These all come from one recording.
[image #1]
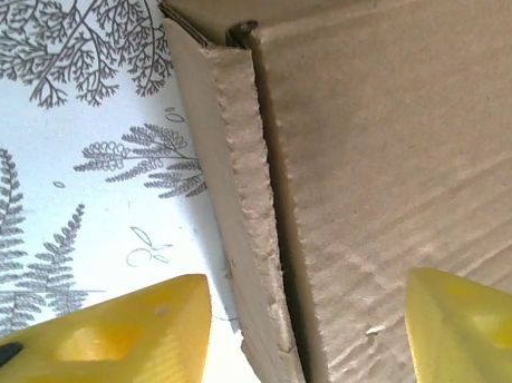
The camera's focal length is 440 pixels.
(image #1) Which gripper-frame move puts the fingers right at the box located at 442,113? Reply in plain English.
Move 0.038 meters right, 0.024 meters up and 0.043 meters forward.
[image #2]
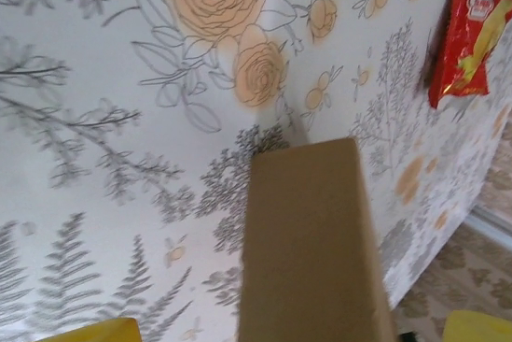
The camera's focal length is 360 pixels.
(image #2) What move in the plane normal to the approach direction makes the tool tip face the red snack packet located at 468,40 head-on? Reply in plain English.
0.121 meters right and 0.062 meters up.
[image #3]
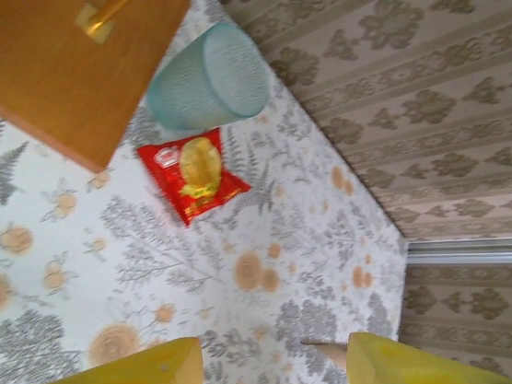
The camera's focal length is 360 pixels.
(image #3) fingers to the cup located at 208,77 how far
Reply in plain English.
About 0.232 meters.
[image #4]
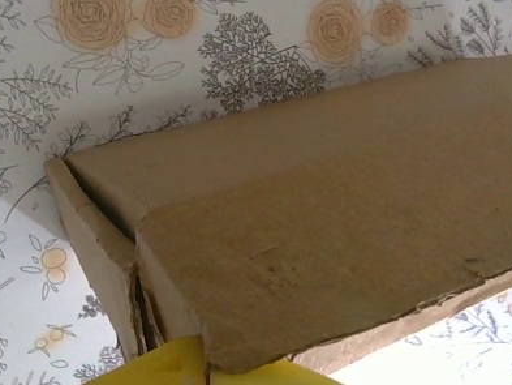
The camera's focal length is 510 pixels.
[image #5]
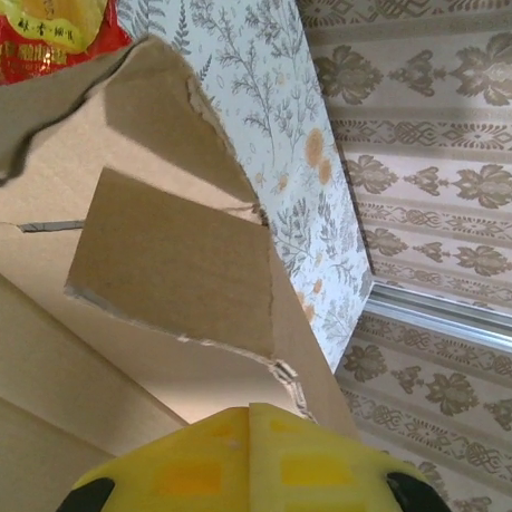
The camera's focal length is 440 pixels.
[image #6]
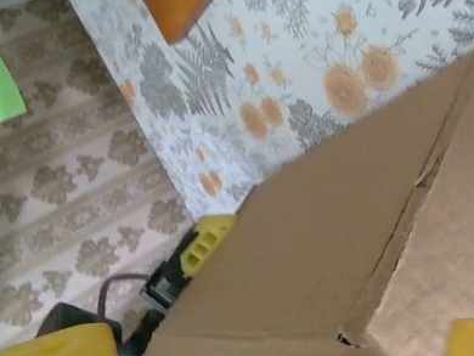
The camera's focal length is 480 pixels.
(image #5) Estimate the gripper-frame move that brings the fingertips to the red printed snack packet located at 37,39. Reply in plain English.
0.094 meters left, 0.080 meters up and 0.150 meters forward to reach the red printed snack packet located at 37,39.
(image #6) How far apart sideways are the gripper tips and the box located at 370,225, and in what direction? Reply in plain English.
0.036 meters right or so.
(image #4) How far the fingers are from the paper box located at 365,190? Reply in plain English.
Around 0.060 meters to the paper box located at 365,190.
